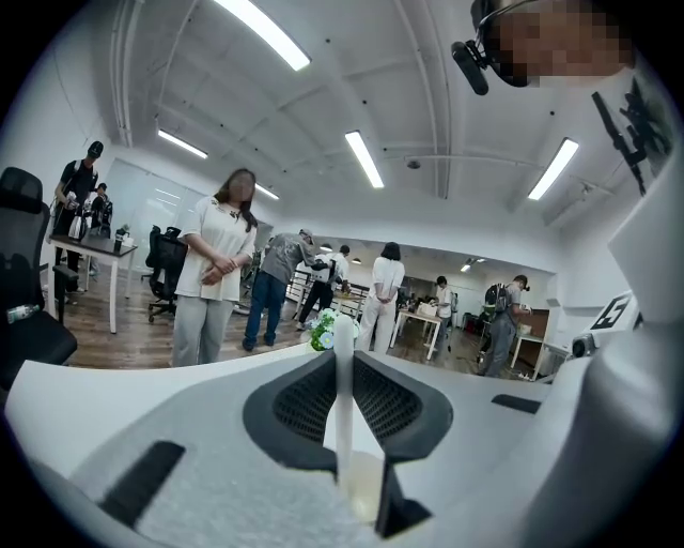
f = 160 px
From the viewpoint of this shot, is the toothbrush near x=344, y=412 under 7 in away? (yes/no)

yes

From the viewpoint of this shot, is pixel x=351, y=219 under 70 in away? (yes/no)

no

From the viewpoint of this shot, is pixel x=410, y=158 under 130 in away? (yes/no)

yes

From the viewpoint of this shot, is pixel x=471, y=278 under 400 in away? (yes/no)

yes

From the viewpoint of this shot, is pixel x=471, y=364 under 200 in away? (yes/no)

yes

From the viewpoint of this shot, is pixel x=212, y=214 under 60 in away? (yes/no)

yes

